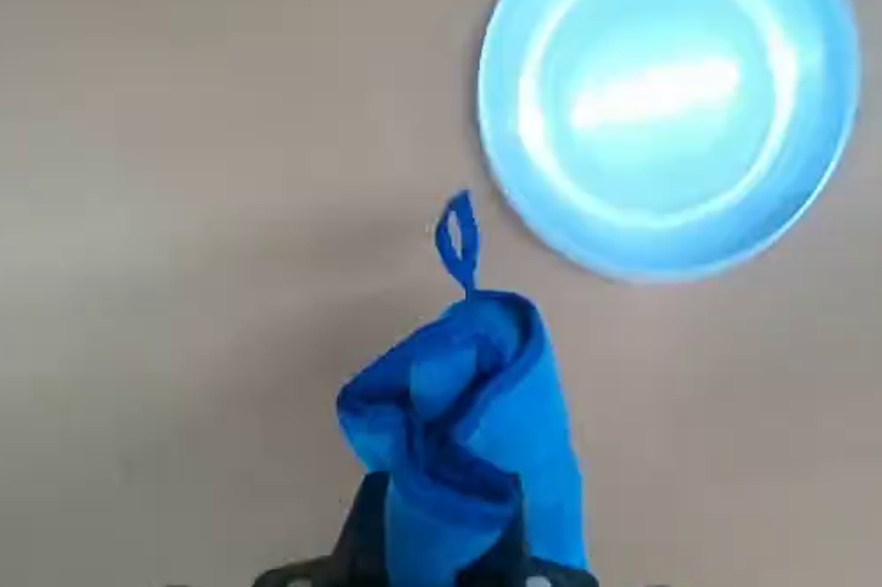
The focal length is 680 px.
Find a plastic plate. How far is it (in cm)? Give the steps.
Location: (670, 78)
Edges: (478, 71), (858, 94)
Span in the image = sqrt((858 - 478)^2 + (94 - 71)^2) = 381 px
Physical span ≈ 19.8 cm
Depth = focal length * physical span / span in the image = 680 * 19.8 / 381 = 35.3 cm
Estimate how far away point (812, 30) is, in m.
0.35
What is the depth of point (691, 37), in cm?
36.0
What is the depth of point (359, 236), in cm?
38.7
